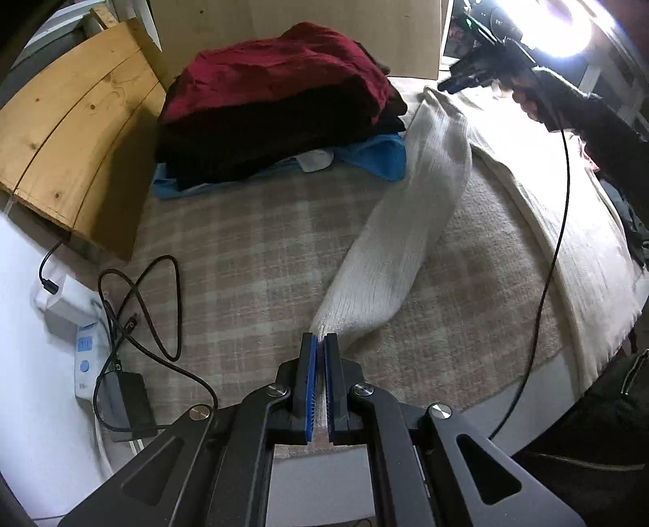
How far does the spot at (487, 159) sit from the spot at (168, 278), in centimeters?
I'd say 43.7 cm.

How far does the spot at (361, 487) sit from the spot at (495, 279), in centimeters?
I'd say 23.2 cm.

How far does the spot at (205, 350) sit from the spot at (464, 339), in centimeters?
I'd say 23.3 cm.

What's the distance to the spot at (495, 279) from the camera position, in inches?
8.4 in from the camera.

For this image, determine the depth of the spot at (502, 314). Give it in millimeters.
Close to 198 mm.

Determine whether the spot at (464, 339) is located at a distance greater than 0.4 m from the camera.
nope

